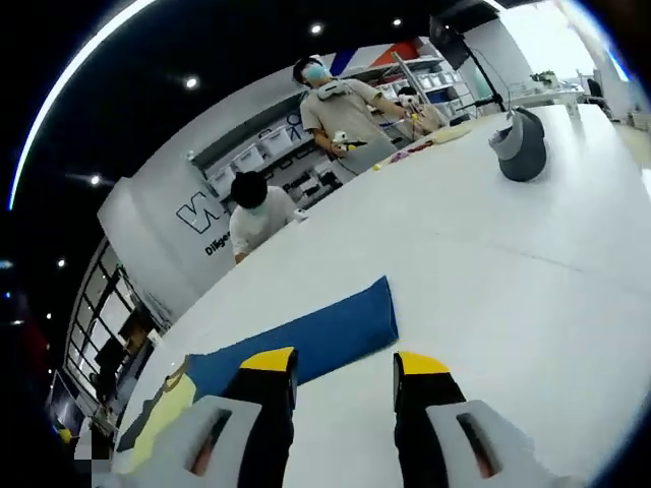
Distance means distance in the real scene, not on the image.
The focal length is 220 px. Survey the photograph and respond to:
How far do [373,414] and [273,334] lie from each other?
0.17m

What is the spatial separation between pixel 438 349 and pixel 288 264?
0.34 meters

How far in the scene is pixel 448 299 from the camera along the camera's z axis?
214 mm

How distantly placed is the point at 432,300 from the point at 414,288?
0.03 metres

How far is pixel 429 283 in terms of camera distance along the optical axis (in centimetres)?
24.9

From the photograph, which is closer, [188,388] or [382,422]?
[382,422]

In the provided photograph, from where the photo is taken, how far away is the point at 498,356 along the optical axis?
0.13 meters

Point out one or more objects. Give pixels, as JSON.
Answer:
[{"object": "grey cap", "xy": [521, 147]}, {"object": "white table", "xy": [509, 295]}]

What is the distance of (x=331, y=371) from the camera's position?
0.19 meters

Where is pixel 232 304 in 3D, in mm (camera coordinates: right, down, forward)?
(-202, 100, 376)

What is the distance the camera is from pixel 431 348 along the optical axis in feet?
0.56

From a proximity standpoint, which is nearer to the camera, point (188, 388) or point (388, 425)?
point (388, 425)

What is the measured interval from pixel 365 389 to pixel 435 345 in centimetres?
7.6

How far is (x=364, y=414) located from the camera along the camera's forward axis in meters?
0.14

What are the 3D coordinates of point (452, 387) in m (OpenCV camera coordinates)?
(0.046, 0.053, 0.064)

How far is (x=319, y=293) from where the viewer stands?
0.32 meters

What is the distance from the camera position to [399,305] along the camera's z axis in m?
0.24

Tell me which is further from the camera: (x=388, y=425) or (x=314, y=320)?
(x=314, y=320)
